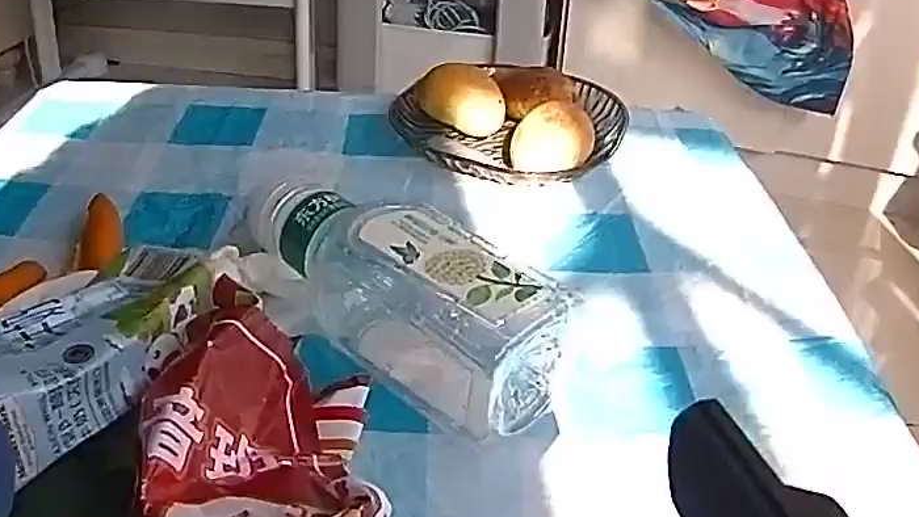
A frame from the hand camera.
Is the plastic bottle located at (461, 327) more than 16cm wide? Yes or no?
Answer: no
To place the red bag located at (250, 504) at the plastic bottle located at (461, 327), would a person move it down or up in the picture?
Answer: up
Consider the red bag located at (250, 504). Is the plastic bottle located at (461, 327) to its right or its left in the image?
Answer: right
